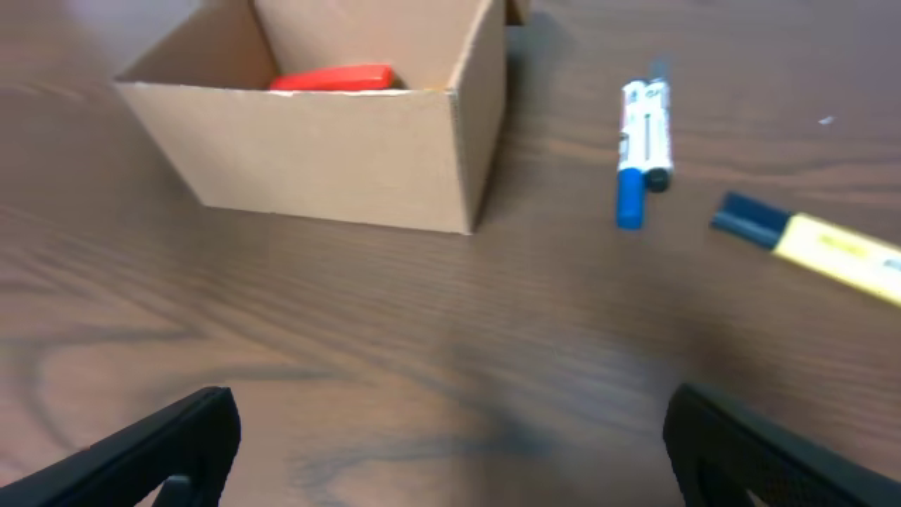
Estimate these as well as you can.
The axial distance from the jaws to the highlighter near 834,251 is 5.3 inches.
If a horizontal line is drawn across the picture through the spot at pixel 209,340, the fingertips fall below it.
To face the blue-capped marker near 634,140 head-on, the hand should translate 4.7 inches right and 0.6 inches up.
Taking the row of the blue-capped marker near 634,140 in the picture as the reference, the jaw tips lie below it.
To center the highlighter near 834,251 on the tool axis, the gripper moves 7.6 inches right and 0.9 inches down.
